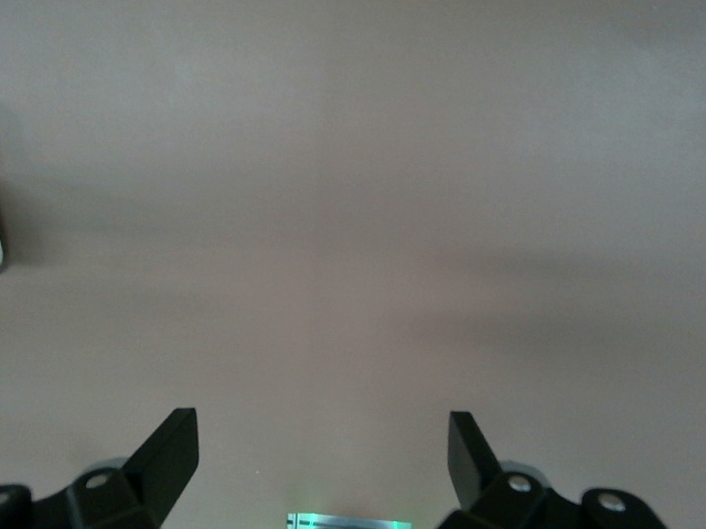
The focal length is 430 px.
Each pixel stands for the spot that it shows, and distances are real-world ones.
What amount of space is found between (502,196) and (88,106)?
1.669 ft

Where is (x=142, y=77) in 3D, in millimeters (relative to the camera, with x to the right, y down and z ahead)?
(-249, -221, 495)

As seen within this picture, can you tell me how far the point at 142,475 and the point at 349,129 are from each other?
45.0cm

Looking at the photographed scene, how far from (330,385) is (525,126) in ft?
1.360

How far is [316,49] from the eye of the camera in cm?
48.2

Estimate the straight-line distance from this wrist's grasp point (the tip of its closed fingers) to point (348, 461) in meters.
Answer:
0.511

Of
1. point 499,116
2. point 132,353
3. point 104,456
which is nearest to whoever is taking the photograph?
point 499,116

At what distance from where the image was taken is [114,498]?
100mm

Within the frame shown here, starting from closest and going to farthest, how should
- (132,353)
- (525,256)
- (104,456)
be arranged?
(525,256), (132,353), (104,456)

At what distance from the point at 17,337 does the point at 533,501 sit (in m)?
0.709

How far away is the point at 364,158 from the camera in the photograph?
1.678 ft

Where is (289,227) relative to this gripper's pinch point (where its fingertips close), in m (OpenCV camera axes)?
(-0.072, -0.108, 0.372)

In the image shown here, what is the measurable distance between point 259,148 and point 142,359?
336 mm

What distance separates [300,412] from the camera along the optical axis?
604mm

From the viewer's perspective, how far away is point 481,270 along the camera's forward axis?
1.781 feet

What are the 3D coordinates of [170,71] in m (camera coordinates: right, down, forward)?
(-0.216, -0.227, 0.492)

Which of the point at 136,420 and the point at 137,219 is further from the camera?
the point at 136,420

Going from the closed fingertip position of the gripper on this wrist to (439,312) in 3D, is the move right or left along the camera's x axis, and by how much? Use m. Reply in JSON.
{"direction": "right", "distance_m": 0.120}

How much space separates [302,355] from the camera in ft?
1.906

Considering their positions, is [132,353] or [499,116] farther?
[132,353]

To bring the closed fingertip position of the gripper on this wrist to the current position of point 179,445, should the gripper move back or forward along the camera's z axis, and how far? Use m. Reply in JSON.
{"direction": "back", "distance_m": 0.029}

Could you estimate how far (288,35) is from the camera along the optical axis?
1.571ft

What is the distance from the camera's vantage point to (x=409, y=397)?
592 mm

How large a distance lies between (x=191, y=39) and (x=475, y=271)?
0.437 m

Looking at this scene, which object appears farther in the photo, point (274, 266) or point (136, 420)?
point (136, 420)

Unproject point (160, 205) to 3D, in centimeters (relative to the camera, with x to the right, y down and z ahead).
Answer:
(-24.5, -7.6, 53.4)

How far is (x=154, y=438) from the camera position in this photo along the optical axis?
0.408 ft
